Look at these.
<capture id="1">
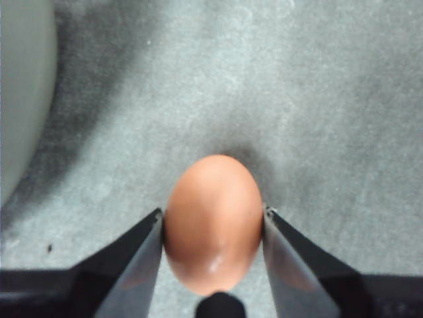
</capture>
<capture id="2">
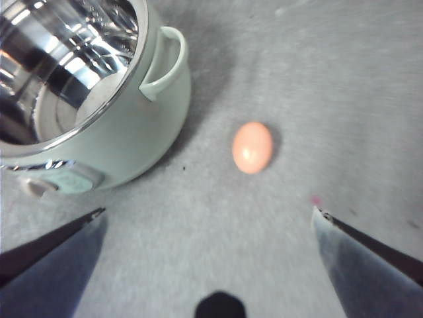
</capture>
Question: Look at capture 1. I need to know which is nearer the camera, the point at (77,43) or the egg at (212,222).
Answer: The egg at (212,222).

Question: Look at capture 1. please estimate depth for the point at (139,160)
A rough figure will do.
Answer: 0.16 m.

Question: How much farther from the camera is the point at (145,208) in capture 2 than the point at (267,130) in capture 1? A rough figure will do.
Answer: 0.21 m.

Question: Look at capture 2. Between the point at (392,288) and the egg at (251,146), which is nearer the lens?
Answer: The point at (392,288).

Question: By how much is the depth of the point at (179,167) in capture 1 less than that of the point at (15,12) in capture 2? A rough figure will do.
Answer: 0.19 m.

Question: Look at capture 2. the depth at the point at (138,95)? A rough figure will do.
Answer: 0.27 m.

